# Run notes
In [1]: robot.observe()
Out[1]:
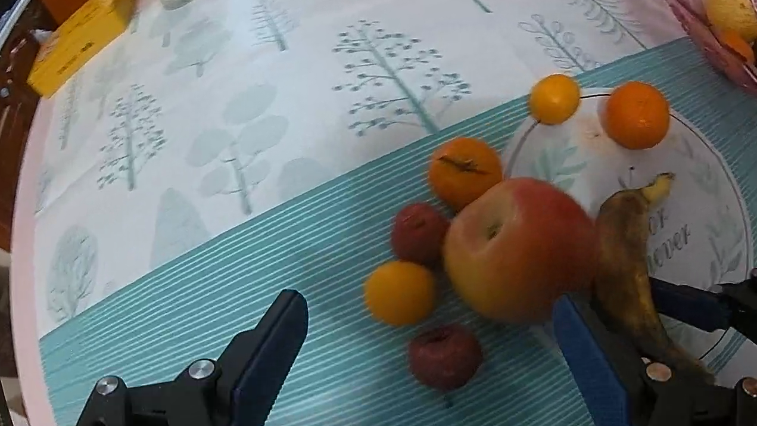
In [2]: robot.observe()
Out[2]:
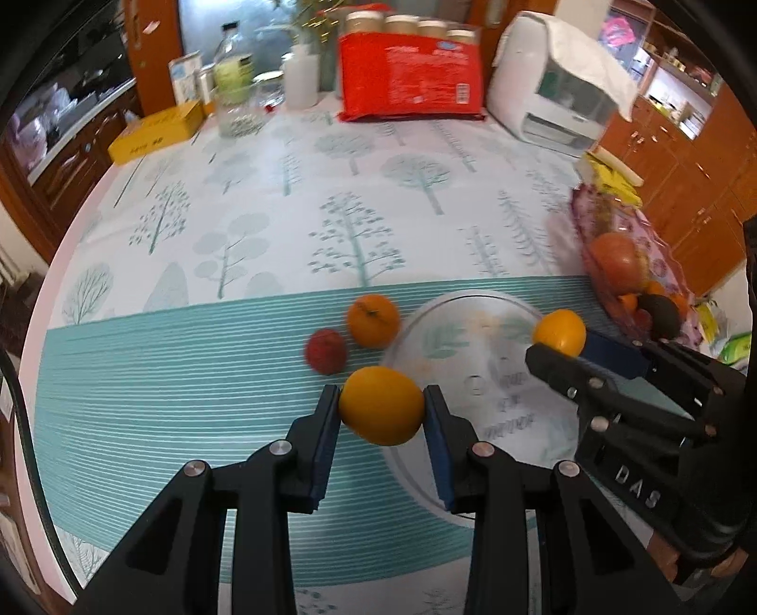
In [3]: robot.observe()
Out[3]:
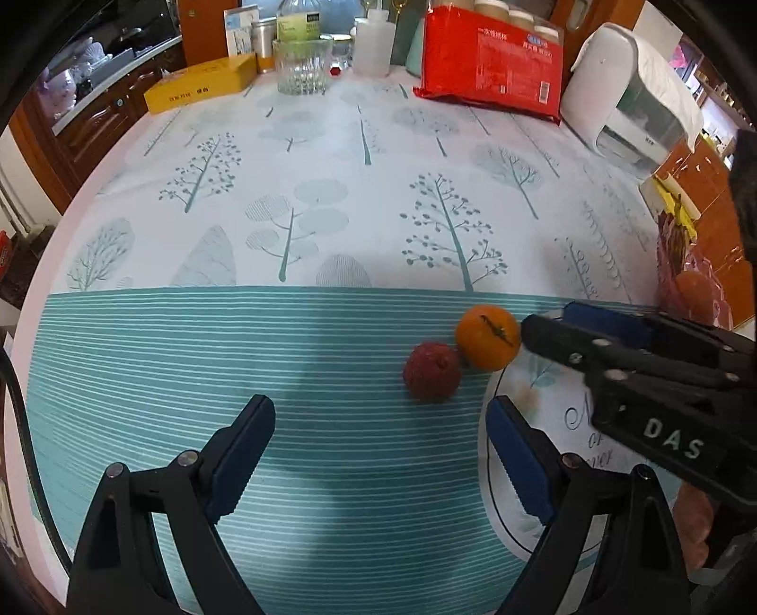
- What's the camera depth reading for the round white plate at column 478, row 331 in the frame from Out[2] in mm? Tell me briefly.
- Estimated at 237 millimeters.
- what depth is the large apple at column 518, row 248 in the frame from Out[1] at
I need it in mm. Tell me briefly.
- Looks like 137 millimeters.
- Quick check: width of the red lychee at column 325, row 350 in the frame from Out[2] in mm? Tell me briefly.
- It measures about 30 millimeters.
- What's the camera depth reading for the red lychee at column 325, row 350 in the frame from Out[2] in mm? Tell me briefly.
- 187 millimeters.
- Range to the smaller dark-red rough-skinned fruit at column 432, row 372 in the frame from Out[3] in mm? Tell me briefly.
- It's 142 millimeters away.
